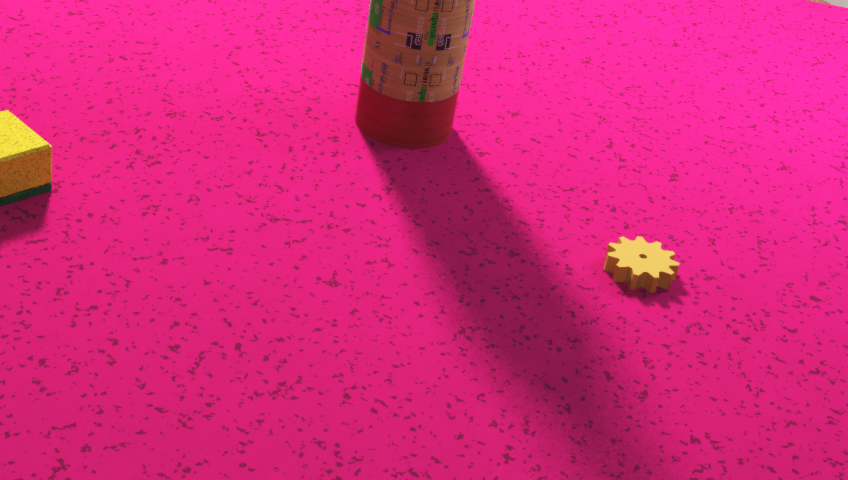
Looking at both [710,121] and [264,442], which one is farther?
[710,121]

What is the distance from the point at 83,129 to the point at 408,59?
0.789 ft

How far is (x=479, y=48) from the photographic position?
1.237 metres

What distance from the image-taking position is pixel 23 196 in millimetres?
938

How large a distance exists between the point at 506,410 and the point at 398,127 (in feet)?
0.995

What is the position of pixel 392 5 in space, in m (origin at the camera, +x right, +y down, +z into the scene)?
(-0.023, -0.168, 1.016)

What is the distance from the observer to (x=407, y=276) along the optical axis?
0.931 meters

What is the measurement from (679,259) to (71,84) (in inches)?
18.64

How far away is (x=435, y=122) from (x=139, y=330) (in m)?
0.319

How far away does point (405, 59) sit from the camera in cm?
103.2

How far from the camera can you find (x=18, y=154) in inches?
36.22

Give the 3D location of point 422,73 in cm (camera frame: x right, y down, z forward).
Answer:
(-0.1, -12.2, 103.8)

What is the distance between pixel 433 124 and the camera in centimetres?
106.7

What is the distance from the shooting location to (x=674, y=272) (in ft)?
3.177

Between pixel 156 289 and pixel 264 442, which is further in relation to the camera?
pixel 156 289

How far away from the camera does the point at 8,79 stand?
3.519ft

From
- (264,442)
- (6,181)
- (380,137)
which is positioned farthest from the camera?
(380,137)

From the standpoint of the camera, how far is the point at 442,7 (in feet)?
3.317

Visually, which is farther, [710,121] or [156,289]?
[710,121]

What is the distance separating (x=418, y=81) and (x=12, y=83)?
307 millimetres

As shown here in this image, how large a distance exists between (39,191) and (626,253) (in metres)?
0.397

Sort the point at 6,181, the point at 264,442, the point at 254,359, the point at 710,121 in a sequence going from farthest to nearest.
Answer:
the point at 710,121
the point at 6,181
the point at 254,359
the point at 264,442

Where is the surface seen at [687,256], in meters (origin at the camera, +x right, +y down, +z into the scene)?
(0.186, 0.012, 1.001)
